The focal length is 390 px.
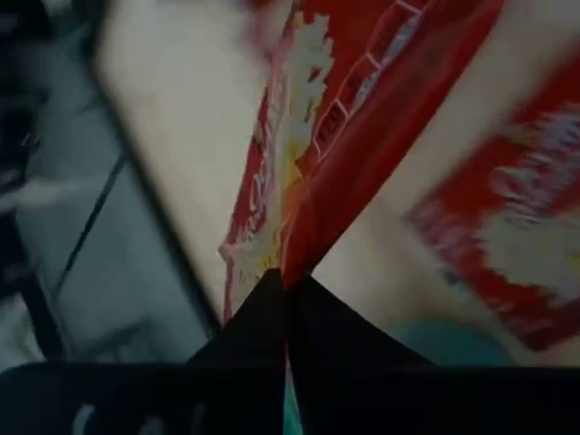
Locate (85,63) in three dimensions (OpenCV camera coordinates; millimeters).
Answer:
(-298, -224, 543)

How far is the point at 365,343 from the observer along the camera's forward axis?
6.5cm

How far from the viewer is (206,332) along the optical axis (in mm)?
470

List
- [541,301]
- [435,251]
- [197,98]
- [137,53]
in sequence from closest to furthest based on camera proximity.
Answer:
[541,301] → [435,251] → [197,98] → [137,53]

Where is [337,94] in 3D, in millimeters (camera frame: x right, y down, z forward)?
(12, -32, 102)

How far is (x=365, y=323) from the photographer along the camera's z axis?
0.239 ft

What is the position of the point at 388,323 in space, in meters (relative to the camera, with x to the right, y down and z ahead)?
(0.074, 0.081, 0.306)

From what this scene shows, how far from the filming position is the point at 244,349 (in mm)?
61

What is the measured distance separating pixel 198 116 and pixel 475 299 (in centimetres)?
31.2

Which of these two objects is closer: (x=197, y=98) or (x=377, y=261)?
(x=377, y=261)

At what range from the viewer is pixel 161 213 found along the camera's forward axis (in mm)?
511

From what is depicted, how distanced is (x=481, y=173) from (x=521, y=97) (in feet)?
0.15

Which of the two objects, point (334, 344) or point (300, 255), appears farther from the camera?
point (300, 255)

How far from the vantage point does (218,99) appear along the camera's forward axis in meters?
0.39

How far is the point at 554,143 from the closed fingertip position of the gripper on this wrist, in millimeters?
182

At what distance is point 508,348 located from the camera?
25.2 cm

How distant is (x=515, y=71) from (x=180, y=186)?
14.15 inches

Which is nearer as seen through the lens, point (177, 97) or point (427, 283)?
point (427, 283)

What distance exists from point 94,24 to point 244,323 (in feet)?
1.90

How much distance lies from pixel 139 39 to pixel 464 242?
42.5 cm

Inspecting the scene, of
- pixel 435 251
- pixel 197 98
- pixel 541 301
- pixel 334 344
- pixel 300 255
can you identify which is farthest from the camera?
pixel 197 98

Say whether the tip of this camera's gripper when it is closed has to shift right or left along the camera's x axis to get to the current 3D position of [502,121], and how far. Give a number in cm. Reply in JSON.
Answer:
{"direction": "right", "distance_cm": 11.7}

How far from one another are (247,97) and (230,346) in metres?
0.33

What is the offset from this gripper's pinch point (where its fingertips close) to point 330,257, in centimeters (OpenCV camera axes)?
(3.3, 1.4, 22.3)

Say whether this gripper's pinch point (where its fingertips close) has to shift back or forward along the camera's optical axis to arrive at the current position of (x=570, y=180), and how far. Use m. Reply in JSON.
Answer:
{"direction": "forward", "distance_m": 0.104}

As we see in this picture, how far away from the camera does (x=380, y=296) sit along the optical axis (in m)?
0.31

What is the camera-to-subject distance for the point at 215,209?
43.1 centimetres
